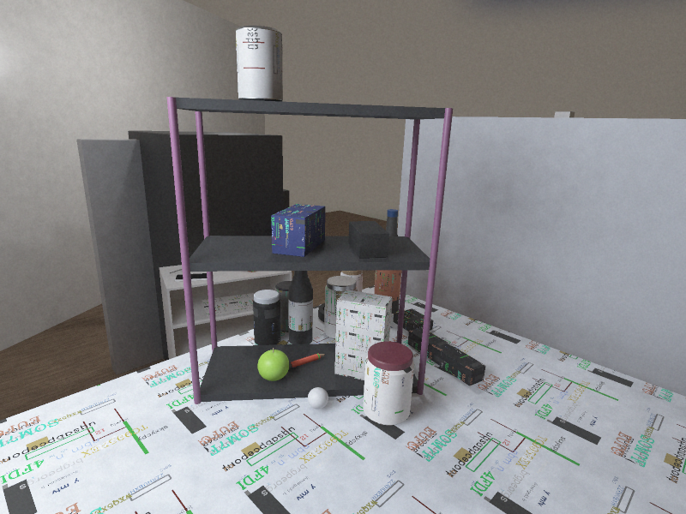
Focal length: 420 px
Measured from the camera, the closer of the surface at (681, 351) and the jar near (388, 383) is the jar near (388, 383).
Looking at the ball near (317, 397) and the can near (259, 63), what sits nearer the lens is the can.
The camera is separated from the surface at (183, 489) by 0.615 metres.
Between the box near (412, 319) and the surface at (390, 355), the one more in the foreground is the surface at (390, 355).
When the surface at (162, 248) and the surface at (333, 336) are compared by camera distance, the farther is the surface at (162, 248).
